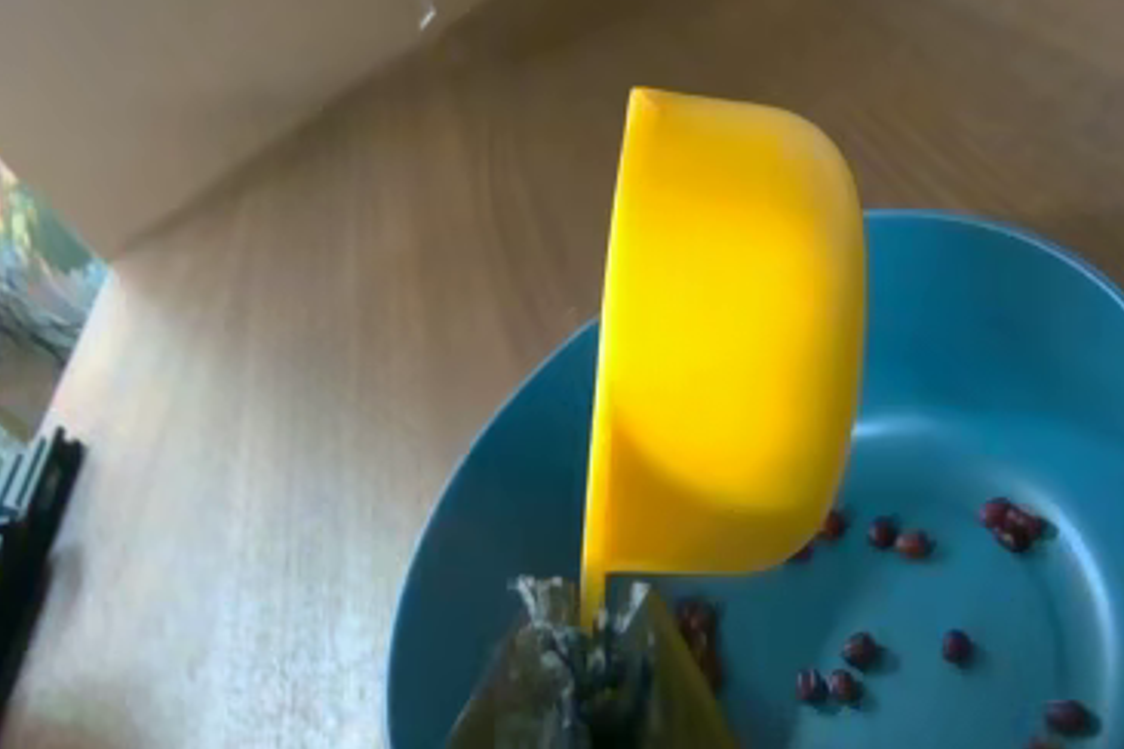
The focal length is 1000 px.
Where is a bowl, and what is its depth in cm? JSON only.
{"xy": [1030, 406], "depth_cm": 22.9}
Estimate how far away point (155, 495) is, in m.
0.55
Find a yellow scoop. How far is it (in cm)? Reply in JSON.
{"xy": [729, 348], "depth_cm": 10.2}
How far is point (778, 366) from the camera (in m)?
0.10
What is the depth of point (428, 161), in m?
0.71
